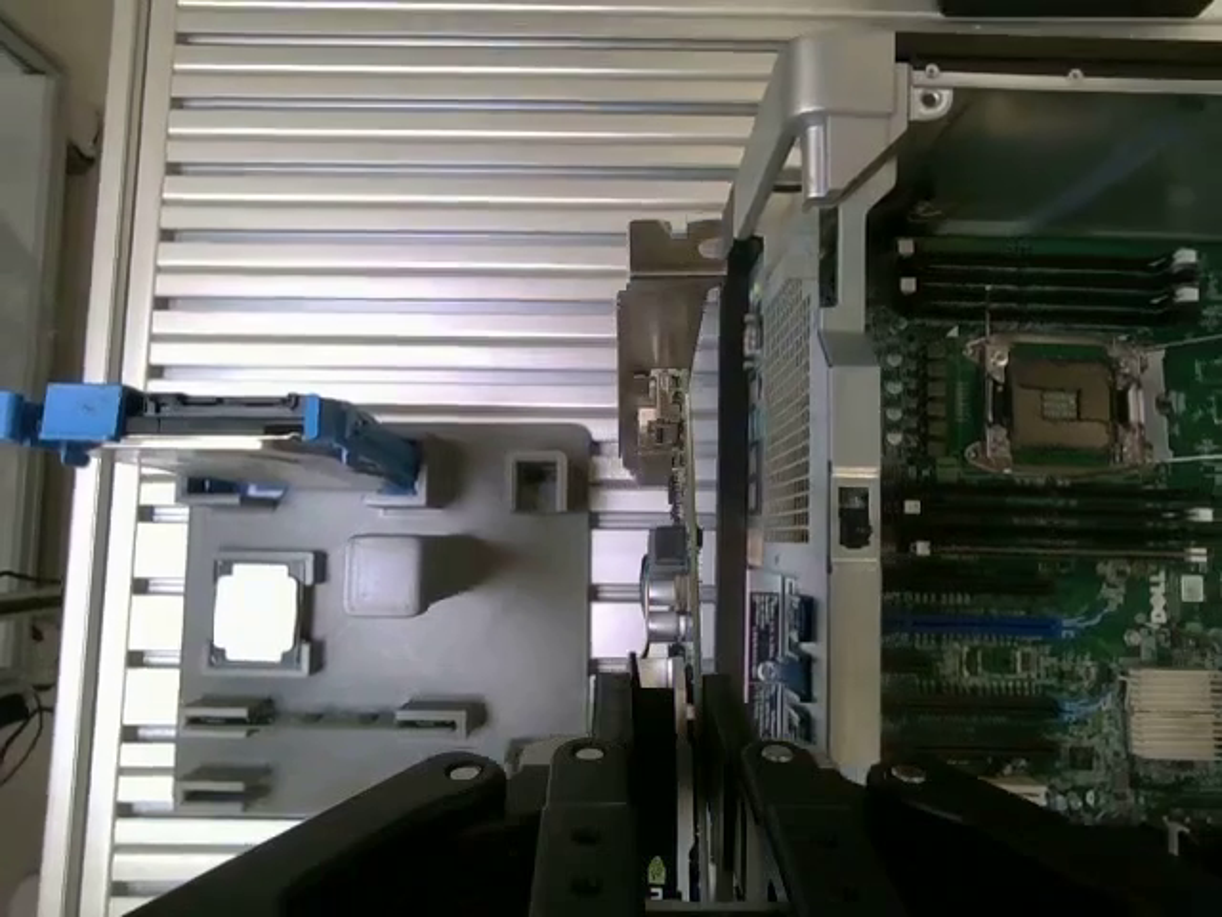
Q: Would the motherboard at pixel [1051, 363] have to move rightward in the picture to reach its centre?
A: no
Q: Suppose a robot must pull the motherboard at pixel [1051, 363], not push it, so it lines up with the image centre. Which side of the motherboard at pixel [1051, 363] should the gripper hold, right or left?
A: left
